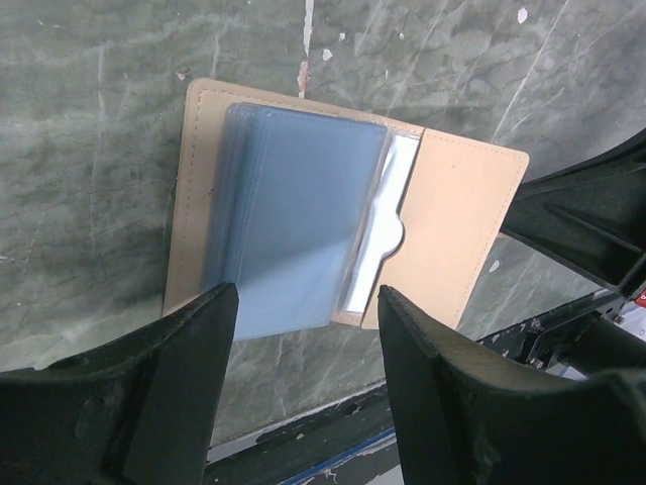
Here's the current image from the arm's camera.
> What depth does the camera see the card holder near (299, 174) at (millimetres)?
142mm
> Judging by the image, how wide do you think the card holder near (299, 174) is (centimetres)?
6.3cm
